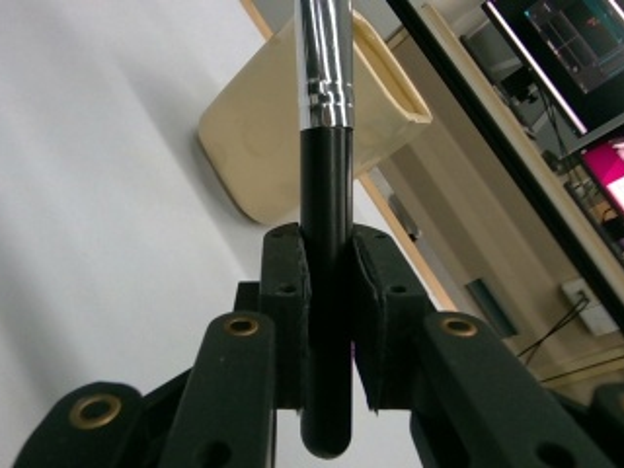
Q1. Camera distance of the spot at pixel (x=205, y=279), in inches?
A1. roughly 8.0 inches

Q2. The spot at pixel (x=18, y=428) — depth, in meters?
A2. roughly 0.117 meters

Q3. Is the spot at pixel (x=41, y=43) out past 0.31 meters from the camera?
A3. no

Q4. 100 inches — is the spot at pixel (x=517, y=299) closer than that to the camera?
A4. yes

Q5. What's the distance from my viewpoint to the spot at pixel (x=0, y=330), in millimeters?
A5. roughly 126 millimeters

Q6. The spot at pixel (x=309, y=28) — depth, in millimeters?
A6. roughly 80 millimeters

